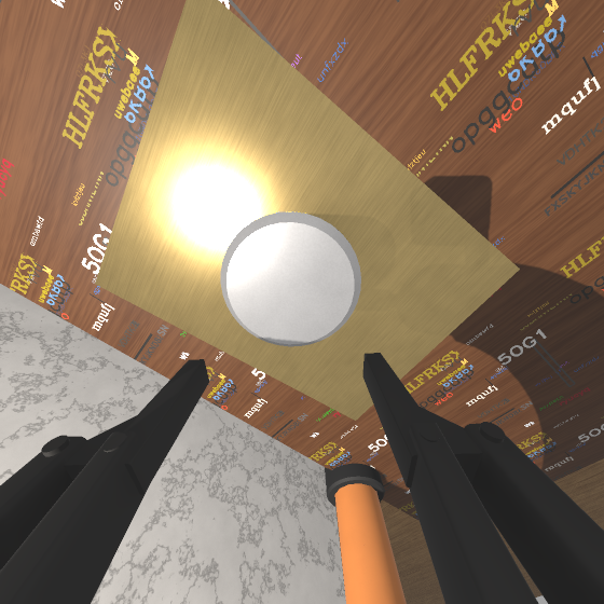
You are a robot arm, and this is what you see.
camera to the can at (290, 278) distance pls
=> 9.5 centimeters
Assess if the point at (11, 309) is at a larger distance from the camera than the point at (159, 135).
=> yes
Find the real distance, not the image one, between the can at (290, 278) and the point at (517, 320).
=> 28.5 centimeters
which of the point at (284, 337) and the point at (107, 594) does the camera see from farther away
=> the point at (107, 594)
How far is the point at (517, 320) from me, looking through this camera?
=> 23.9 centimeters
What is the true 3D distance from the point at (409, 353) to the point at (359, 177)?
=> 19.8 centimeters
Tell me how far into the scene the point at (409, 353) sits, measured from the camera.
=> 25.5 centimeters
